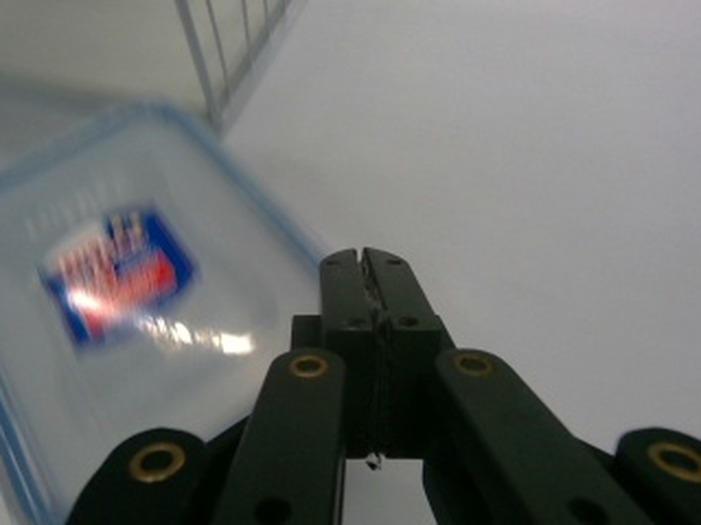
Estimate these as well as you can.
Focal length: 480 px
What's the z-distance of the spot at <656, 370> from the camera? Answer in a sentence.
The camera is 16.7 centimeters from the spot at <656, 370>.
Taking the spot at <478, 414> as the reference, how far behind it is the spot at <33, 165> in depth? Tell me briefly.
About 14.0 centimeters.
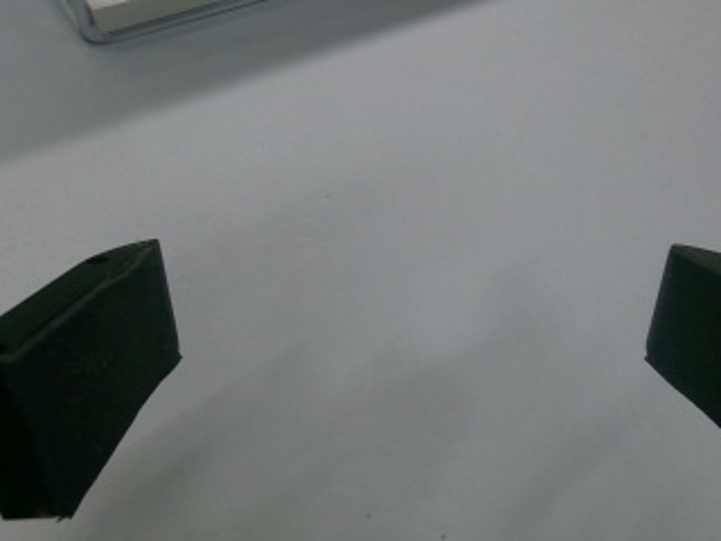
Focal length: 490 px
What's the z-distance of the spot at <424, 93> from the camera? Answer in a sentence.
The camera is 19.0 centimeters from the spot at <424, 93>.
Taking the spot at <278, 323> as the reference, how far behind it is the spot at <73, 41> in depth? Tell me briefly.
About 5.6 centimeters.
